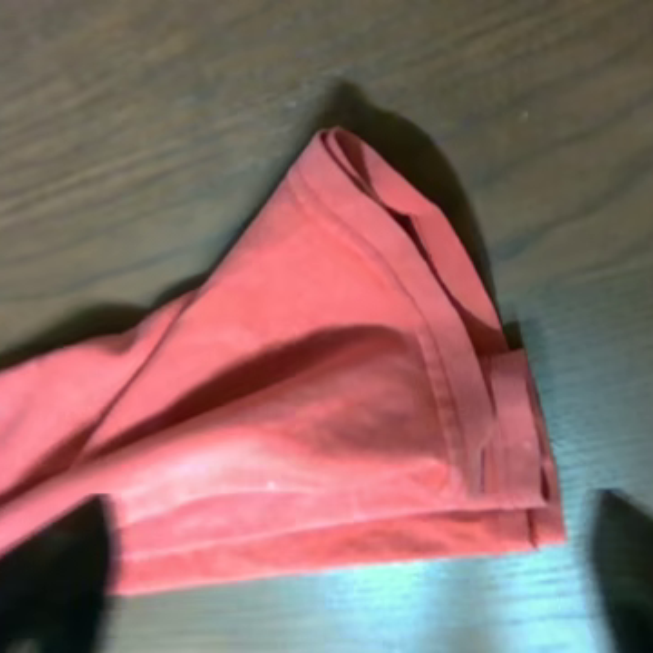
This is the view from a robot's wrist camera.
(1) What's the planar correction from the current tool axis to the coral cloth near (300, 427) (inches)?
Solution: 0.7 left and 2.1 down
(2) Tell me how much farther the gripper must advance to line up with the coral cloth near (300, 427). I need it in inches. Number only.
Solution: 4.3
